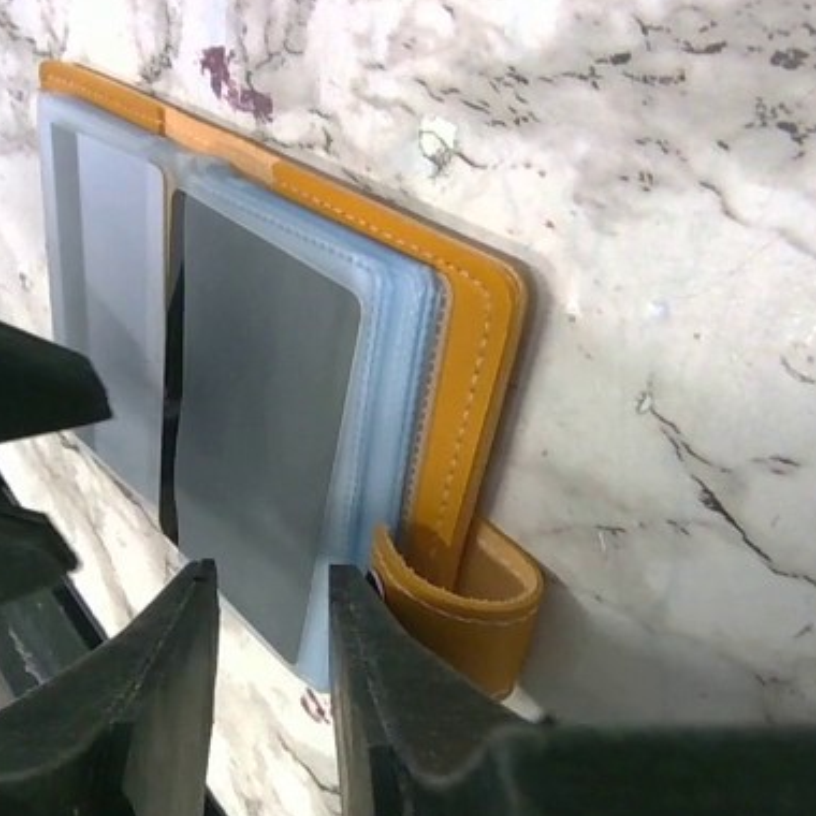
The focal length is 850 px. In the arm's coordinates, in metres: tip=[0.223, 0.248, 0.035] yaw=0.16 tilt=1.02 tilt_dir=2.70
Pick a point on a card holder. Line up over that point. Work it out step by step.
Card holder: at (462, 585)
Going straight down, the gripper lands at: (331, 561)
Offset right in the picture: about 0.025 m
Offset up in the picture: about 0.003 m
Picture right, in the arm's axes = (cos(yaw), sin(yaw)) = (cos(0.16), sin(0.16)) = (0.987, 0.159)
Picture up, in the arm's axes = (-sin(yaw), cos(yaw)) = (-0.159, 0.987)
Move = offset right * picture right + offset up * picture up = 0.025 * (0.987, 0.159) + 0.003 * (-0.159, 0.987) = (0.024, 0.007) m
Goal = tip + move = (0.223, 0.248) + (0.024, 0.007) = (0.247, 0.255) m
Length of the move = sqrt(0.024^2 + 0.007^2) = 0.025 m
Lined up before the move (within 0.02 m)? 0.025 >= 0.02, so no
